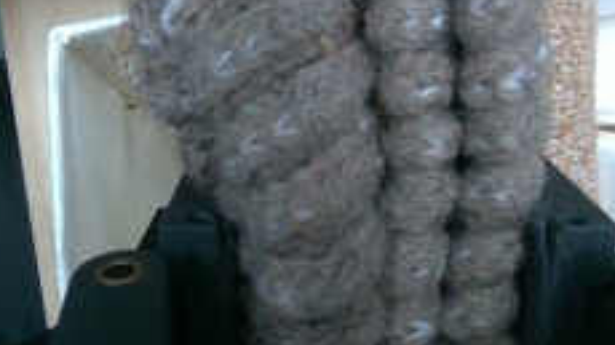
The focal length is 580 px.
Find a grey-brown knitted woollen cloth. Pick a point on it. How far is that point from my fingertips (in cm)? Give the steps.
Where the fingertips would meet: pixel (355, 169), depth ≈ 11.2 cm
Grey-brown knitted woollen cloth: pixel (343, 54), depth ≈ 7.7 cm
Forward = object depth − fingertip depth = 7.7 − 11.2 = -3.5 cm
Right of the fingertips ≈ -0.4 cm
Down from the fingertips ≈ -1.7 cm
Total distance = √(forward² + right² + down²) = √((-3.5)² + (-0.4)² + (-1.7)²) = 3.9 cm
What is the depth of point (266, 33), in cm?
7.4
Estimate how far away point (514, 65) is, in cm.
7.5
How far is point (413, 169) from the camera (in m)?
0.078
